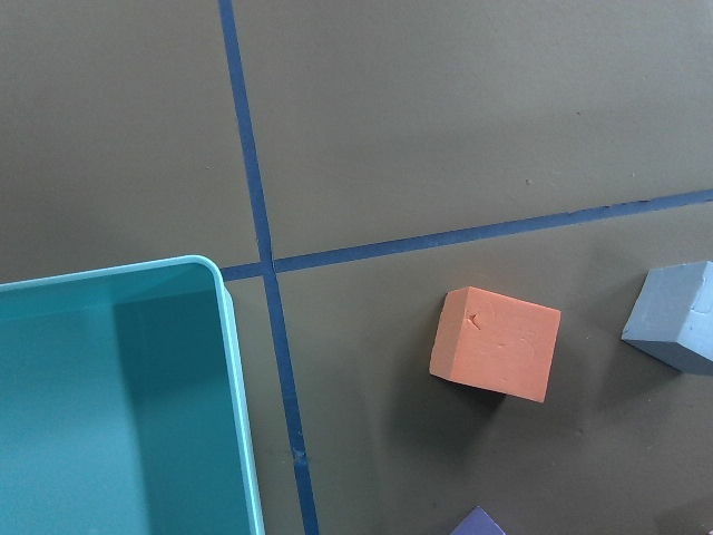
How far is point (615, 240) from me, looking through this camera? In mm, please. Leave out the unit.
405

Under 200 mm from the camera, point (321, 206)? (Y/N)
N

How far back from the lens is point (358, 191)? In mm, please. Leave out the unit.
386

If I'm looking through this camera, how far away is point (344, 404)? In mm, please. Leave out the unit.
370

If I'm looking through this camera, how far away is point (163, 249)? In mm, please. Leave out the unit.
366

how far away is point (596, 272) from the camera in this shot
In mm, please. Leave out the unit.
400

